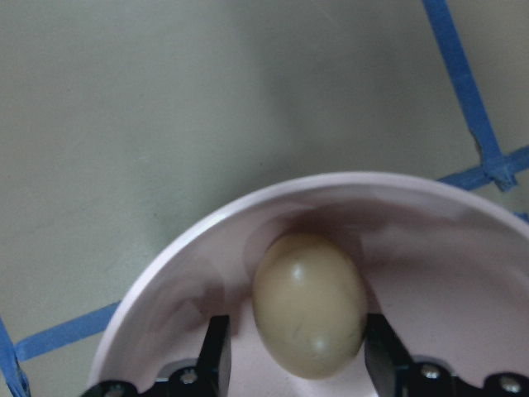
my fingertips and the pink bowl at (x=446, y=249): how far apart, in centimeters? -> Something like 7.3 cm.
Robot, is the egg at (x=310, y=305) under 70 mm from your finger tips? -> Yep.
